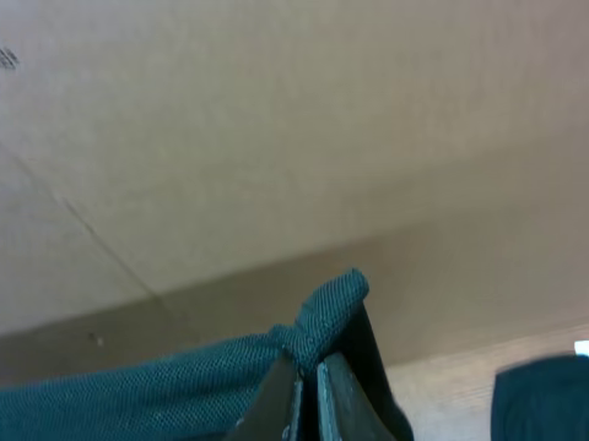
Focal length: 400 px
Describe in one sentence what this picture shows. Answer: A dark gripper at the bottom of the view is at a bunched-up piece of dark teal fabric, with a blurry beige and brown surface behind it.
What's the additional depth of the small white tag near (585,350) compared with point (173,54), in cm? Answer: The small white tag near (585,350) sits 24.6 cm further back.
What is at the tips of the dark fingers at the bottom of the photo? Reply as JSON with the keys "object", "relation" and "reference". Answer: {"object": "dark teal fabric", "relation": "at the tips of", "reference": "dark gripper fingers"}
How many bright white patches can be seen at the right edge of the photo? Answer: There is one bright white patch at the right edge.
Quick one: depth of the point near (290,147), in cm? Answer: 31.3 cm from the camera.
